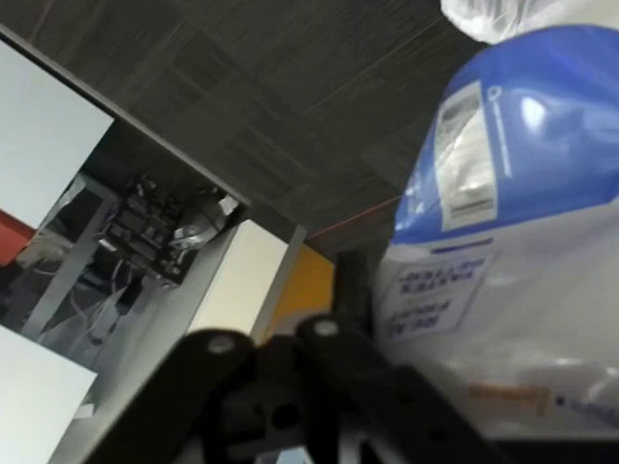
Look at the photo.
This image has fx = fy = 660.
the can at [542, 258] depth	130 mm
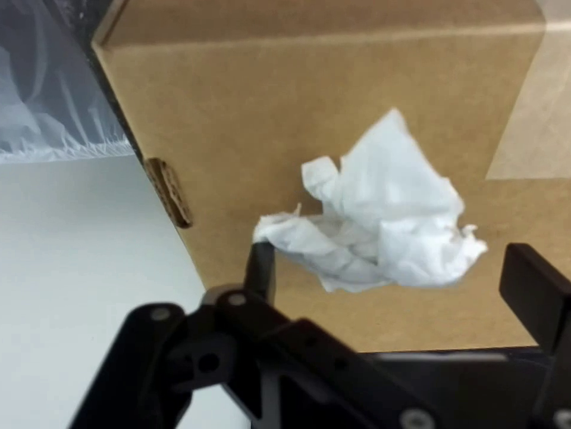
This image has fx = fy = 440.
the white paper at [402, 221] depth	139 mm
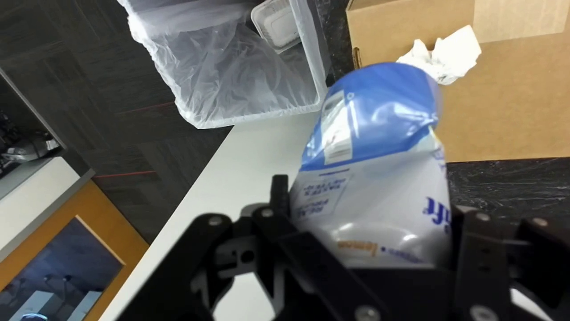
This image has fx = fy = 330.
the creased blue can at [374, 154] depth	145 mm
